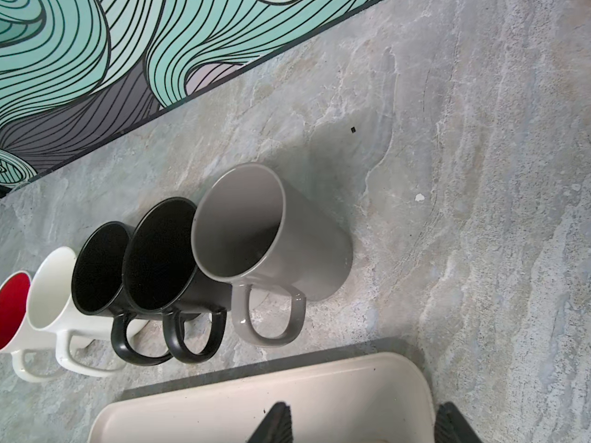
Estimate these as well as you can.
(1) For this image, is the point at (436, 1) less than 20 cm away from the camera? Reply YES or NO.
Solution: NO
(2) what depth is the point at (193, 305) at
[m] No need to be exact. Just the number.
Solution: 0.27
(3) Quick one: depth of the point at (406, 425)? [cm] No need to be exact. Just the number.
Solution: 22
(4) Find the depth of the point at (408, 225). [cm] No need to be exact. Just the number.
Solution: 27
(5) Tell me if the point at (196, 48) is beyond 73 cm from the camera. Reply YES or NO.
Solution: NO
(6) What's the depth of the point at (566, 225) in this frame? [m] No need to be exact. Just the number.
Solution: 0.20
